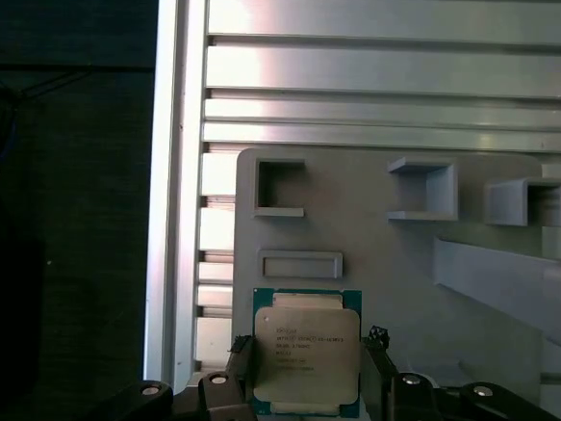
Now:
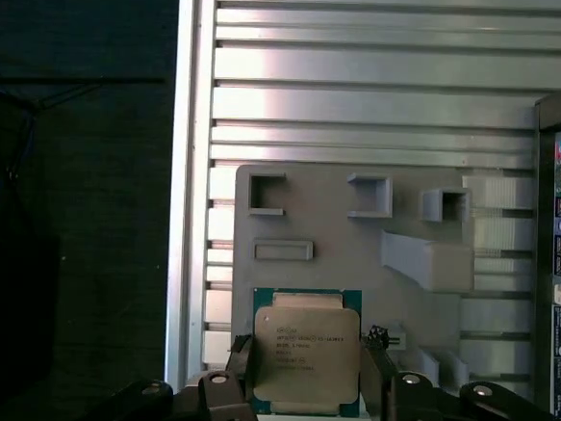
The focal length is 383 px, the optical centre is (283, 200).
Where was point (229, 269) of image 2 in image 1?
[228, 289]
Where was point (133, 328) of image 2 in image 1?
[124, 339]
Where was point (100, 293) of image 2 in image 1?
[89, 300]
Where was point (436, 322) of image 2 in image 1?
[507, 359]
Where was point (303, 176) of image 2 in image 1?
[328, 165]
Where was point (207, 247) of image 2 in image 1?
[199, 259]
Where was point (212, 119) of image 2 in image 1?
[205, 90]
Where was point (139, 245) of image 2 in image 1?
[130, 248]
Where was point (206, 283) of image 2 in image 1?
[197, 308]
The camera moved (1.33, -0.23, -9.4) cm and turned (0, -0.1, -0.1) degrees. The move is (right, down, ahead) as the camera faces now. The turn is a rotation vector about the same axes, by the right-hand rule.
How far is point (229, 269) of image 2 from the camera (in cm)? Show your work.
Same point in image 1: (228, 289)
Lens distortion: small
Corrected for the turn = (228, 289) rotated by (0, 0.1, 0.1) degrees = (229, 289)
Shift in y = 289 - 269 = 20 px
Pixels from centre = 289 - 200 = 89 px
Depth = (focal length * move down - pixels from centre * move ahead) / shift = (383 * (-0.23) - 89 * (-9.4)) / 20 = (-88.09 - (-836.6)) / 20 = 748.51 / 20 = 37.4 cm
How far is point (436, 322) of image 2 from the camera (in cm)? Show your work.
Same point in image 1: (507, 359)
Lens distortion: small
Corrected for the turn = (507, 359) rotated by (0, 0.1, 0.1) degrees = (508, 360)
Shift in x = 508 - 436 = 72 px
Pixels from centre = 508 - 283 = 225 px
Depth = (focal length * move right - pixels from centre * move ahead) / shift = (383 * 1.33 - 225 * (-9.4)) / 72 = (509.39 - (-2115)) / 72 = 2624.39 / 72 = 36.4 cm
